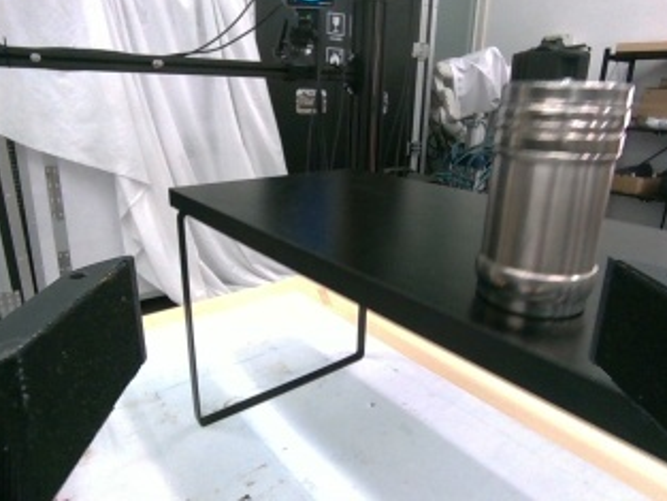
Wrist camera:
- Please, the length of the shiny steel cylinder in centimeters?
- My estimate is 7.6 cm.
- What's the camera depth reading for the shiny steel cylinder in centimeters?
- It's 14.2 cm away.
